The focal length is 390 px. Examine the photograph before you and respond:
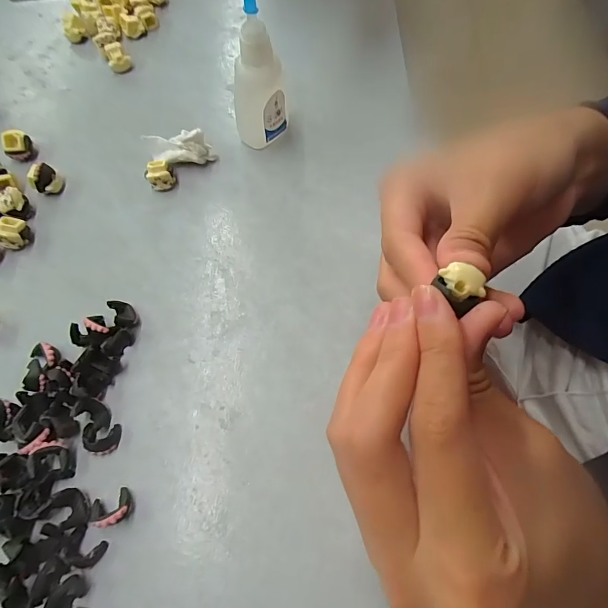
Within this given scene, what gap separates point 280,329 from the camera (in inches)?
8.09

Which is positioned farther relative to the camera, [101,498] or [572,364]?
[572,364]

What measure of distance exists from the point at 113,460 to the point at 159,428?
0.078 ft

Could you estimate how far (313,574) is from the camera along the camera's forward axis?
16.3 cm

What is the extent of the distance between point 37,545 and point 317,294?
0.17 metres

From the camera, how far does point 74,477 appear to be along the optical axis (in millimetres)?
177

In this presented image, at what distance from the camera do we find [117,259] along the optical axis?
22.2 centimetres

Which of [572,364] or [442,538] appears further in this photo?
[572,364]

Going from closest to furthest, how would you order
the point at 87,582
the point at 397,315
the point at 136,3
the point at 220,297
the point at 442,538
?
the point at 442,538 < the point at 397,315 < the point at 87,582 < the point at 220,297 < the point at 136,3

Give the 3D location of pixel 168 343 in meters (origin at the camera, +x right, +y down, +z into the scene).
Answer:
(-0.070, 0.020, 0.202)

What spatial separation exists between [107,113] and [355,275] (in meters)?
0.20

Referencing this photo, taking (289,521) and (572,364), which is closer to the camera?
(289,521)

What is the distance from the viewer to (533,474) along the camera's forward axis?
117 millimetres

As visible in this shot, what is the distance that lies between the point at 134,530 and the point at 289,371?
0.10 meters

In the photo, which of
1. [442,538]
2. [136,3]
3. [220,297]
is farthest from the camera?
[136,3]

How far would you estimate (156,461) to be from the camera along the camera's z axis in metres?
0.18

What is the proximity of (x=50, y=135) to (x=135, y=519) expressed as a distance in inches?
9.36

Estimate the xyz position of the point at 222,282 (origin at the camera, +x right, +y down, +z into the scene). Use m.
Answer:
(-0.045, -0.012, 0.217)

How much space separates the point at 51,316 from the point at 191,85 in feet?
0.60

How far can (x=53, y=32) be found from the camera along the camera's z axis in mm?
297

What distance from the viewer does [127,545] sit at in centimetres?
16.7

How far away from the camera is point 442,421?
106mm

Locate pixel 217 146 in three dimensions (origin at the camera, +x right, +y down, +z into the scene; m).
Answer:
(-0.056, -0.101, 0.252)
